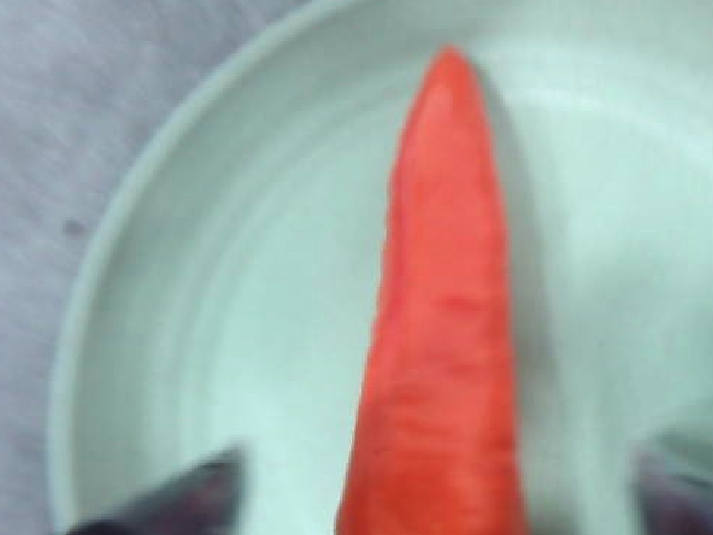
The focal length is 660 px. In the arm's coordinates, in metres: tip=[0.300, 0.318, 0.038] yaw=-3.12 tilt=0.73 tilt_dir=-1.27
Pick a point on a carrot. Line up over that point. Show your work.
Carrot: pixel (437, 408)
Where the gripper would land: (440, 459)
Offset right in the picture ≈ 0.002 m
Offset up in the picture ≈ 0.008 m
Picture right, in the arm's axes = (cos(yaw), sin(yaw)) = (cos(-3.12), sin(-3.12)) = (-1.000, -0.022)
Picture up, in the arm's axes = (-sin(yaw), cos(yaw)) = (0.022, -1.000)
Move = offset right * picture right + offset up * picture up = 0.002 * (-1.000, -0.022) + 0.008 * (0.022, -1.000) = (-0.002, -0.008) m
New position = tip + move = (0.300, 0.318) + (-0.002, -0.008) = (0.298, 0.310) m
Length of the move = sqrt((-0.002)^2 + (-0.008)^2) = 0.008 m
Lined up to begin with (within 0.02 m)? 0.008 < 0.02, so yes
